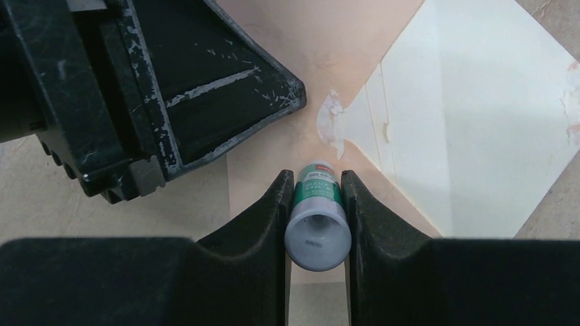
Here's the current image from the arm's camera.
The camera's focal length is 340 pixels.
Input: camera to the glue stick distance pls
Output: 4.2 inches
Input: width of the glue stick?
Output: 0.7 inches
